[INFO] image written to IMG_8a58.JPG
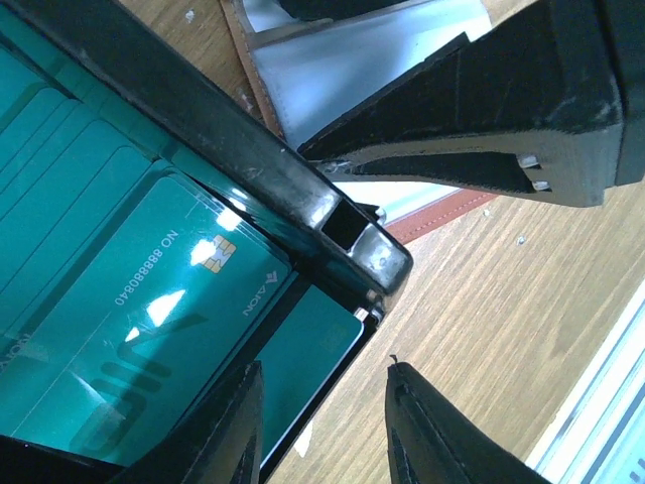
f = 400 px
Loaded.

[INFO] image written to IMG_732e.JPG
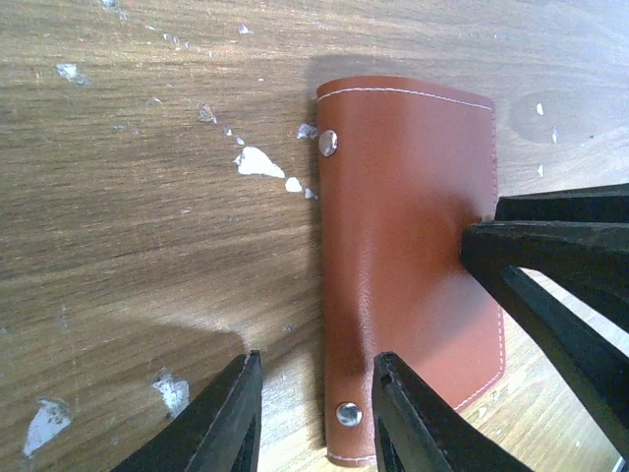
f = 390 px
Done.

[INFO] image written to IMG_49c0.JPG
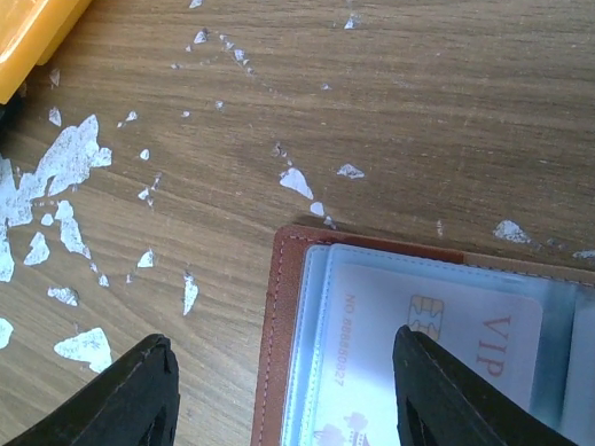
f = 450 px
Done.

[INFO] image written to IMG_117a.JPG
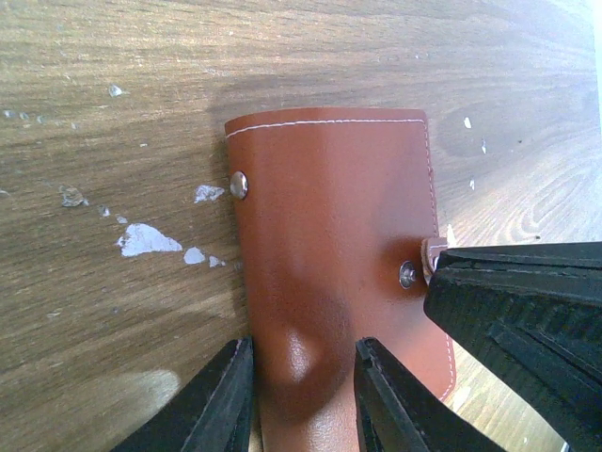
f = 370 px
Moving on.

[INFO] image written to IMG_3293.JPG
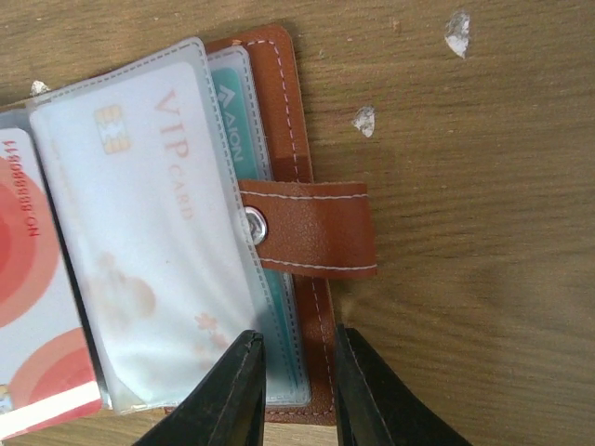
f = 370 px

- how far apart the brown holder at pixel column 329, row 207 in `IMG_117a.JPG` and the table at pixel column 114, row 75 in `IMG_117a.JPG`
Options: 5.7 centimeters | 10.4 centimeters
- 5.7 centimeters
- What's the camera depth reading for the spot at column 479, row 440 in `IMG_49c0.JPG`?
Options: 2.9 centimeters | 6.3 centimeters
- 6.3 centimeters
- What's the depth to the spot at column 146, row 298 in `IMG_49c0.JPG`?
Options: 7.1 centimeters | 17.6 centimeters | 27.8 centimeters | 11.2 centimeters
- 17.6 centimeters
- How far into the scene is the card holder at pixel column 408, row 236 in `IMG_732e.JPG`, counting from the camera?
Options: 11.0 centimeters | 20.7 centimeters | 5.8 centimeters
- 11.0 centimeters
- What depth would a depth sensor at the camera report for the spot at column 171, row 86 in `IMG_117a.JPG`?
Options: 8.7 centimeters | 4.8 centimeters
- 8.7 centimeters
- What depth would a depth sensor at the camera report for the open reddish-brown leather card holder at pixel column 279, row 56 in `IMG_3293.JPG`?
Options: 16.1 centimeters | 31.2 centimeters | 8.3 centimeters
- 8.3 centimeters
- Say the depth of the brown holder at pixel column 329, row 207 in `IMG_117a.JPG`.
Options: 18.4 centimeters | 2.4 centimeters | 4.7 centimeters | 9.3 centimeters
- 9.3 centimeters
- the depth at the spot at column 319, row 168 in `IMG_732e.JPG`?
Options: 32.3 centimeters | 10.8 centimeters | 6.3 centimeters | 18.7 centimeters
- 10.8 centimeters
